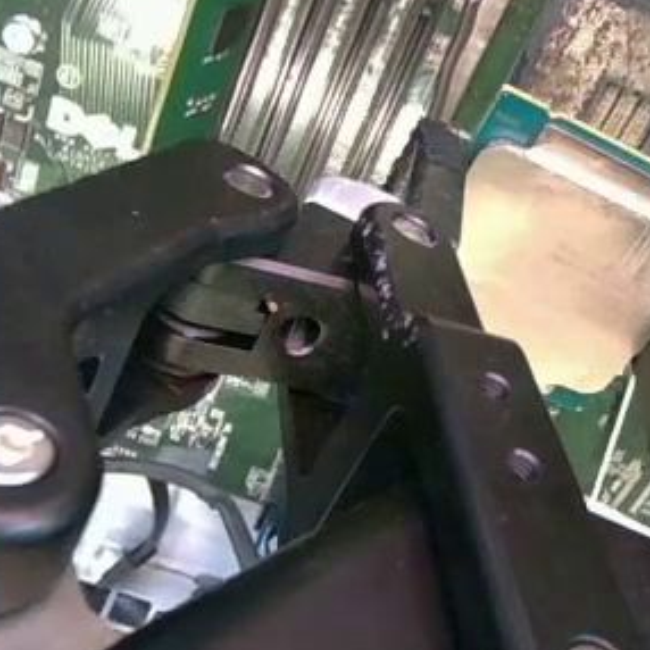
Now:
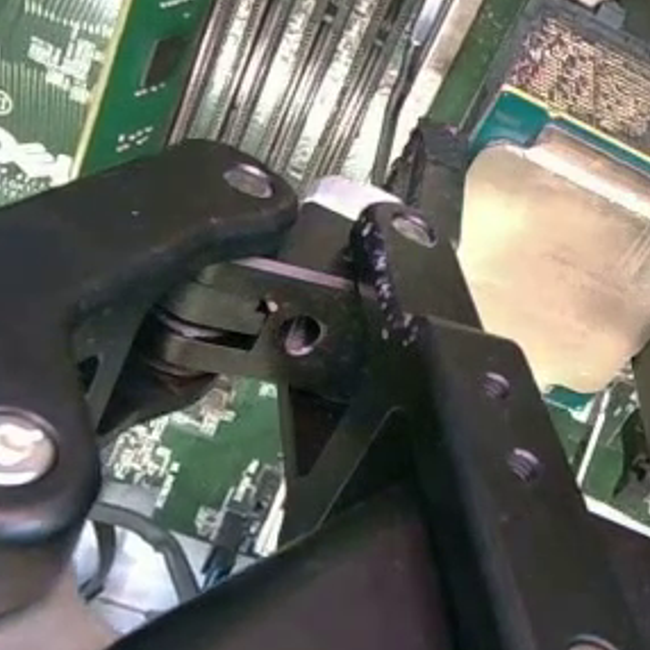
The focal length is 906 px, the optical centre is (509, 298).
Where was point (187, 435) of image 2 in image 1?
[240, 397]
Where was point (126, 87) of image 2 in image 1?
[196, 54]
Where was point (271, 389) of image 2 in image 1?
hidden
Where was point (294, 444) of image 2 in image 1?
on the gripper
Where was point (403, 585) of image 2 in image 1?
on the gripper
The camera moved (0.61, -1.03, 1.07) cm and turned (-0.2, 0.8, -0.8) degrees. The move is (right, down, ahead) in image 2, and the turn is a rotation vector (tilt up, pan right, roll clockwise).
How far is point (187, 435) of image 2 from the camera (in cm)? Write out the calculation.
Match in image 1: (240, 397)
Lens distortion: small
Corrected for the turn = (240, 397) rotated by (0.2, -0.8, 0.8) degrees = (225, 390)
Shift in y = 390 - 435 = -45 px
Pixels from centre = 390 - 298 = 92 px
Depth = (focal length * move down - pixels from centre * move ahead) / shift = (906 * (-1.03) - 92 * 1.07) / (-45) = (-933.18 - 98.44) / (-45) = -1031.62 / (-45) = 22.9 cm
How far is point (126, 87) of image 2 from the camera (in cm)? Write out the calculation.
Match in image 1: (196, 54)
Lens distortion: small
Corrected for the turn = (196, 54) rotated by (0.2, -0.8, 0.8) degrees = (185, 45)
Shift in x = 185 - 126 = 59 px
Pixels from centre = 185 - 509 = -324 px
Depth = (focal length * move right - pixels from centre * move ahead) / shift = (906 * 0.61 - (-324) * 1.07) / 59 = (552.66 - (-346.68)) / 59 = 899.34 / 59 = 15.2 cm
